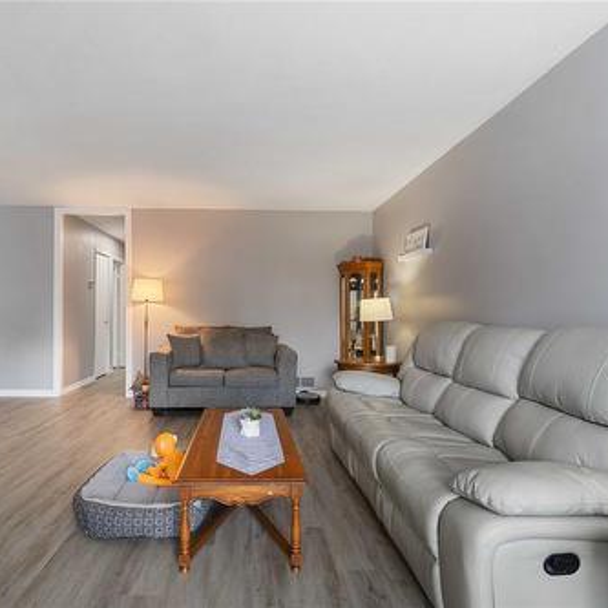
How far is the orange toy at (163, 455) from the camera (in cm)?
221.9
